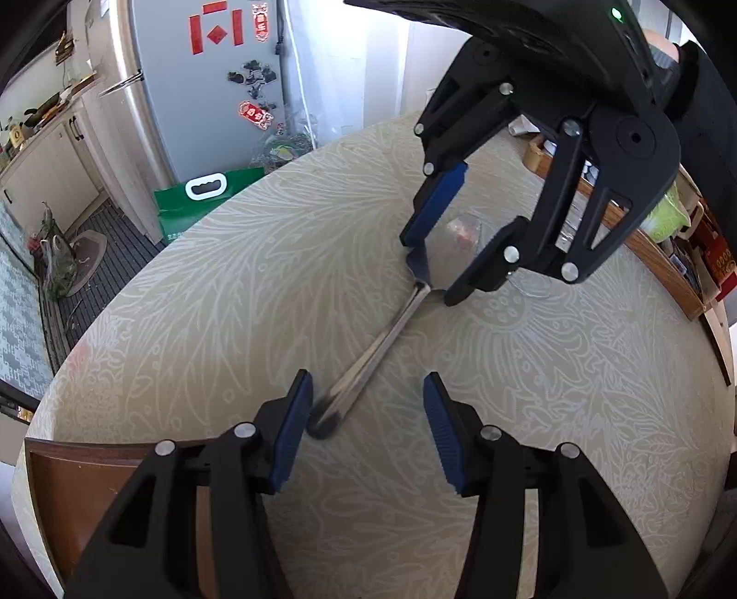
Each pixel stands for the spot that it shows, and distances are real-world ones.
The direct distance between the point at (381, 255) and the point at (589, 426) works out to 16.6 centimeters.
The straight-line distance between the point at (246, 163) and the point at (143, 434) is 73.1 centimeters.
Taking depth into account, the point at (346, 161) and the point at (491, 216) are 12.9 centimeters apart.
Out of the point at (246, 163) and the point at (491, 216), closest to the camera is the point at (491, 216).
